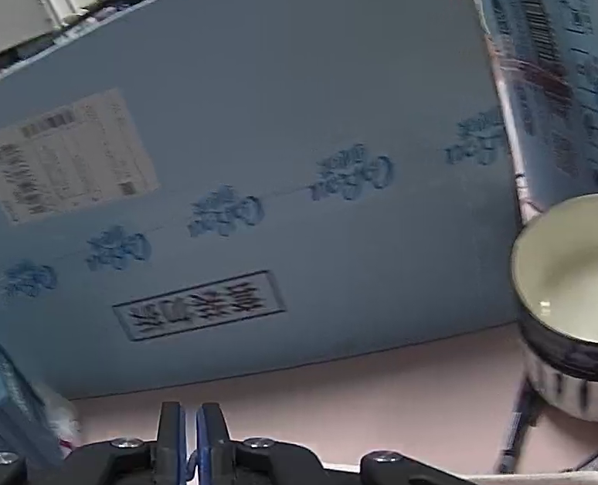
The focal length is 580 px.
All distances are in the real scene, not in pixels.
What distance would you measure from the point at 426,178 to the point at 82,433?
0.34 m

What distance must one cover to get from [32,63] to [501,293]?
13.78 inches

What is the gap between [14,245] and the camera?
0.41m

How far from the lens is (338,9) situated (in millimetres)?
307

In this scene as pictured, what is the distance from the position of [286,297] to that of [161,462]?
0.30 metres

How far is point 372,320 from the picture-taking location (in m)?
0.41

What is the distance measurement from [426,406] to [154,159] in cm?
23.9

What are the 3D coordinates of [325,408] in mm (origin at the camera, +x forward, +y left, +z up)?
(390, -21, -113)

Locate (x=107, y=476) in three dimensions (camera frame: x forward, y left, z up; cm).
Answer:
(8.9, 3.2, -4.0)

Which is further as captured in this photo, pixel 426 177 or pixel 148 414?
pixel 148 414

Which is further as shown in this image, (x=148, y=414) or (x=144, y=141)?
(x=148, y=414)

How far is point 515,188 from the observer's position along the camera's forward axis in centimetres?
35.0

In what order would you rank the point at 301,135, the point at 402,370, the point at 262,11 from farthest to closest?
the point at 402,370 → the point at 301,135 → the point at 262,11

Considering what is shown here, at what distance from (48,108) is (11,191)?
77 millimetres

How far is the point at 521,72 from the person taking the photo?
43.4cm

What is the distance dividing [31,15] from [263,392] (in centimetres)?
382.4

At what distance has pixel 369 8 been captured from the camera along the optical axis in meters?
0.30

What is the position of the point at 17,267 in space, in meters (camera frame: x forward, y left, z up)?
(0.420, 0.222, -0.018)

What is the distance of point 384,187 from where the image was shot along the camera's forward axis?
36.0cm

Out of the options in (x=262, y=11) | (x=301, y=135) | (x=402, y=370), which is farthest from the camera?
(x=402, y=370)

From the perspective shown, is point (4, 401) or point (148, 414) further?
point (148, 414)

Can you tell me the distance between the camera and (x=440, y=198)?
359 millimetres

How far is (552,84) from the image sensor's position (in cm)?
39.3
